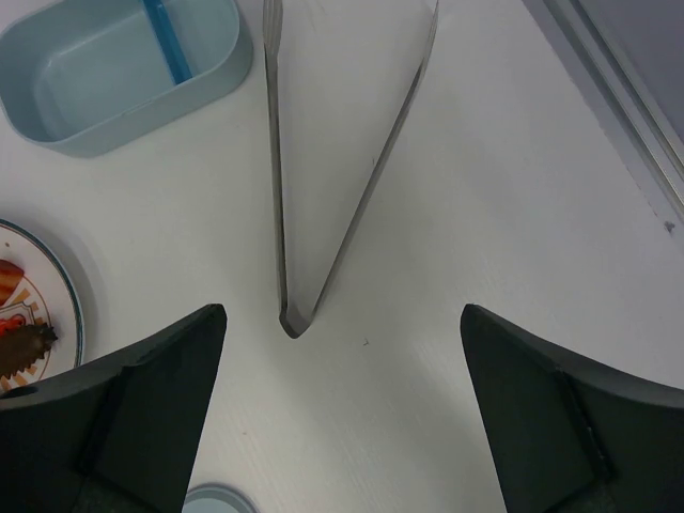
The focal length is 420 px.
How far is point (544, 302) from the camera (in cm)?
31.1
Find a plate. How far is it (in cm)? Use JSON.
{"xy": [44, 298], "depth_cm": 33.2}
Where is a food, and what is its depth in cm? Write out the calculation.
Location: (25, 344)
Opposite edges: (15, 329), (32, 364)
Size in pixels = sqrt((32 - 15)^2 + (364 - 329)^2) = 39 px
Real size: about 2.9 cm
Depth = focal length * real size / size in pixels = 420 * 2.9 / 39 = 31.2 cm
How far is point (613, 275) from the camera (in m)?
0.308
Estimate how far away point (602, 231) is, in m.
0.310
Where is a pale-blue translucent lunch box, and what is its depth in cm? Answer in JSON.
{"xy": [98, 72], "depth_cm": 34.2}
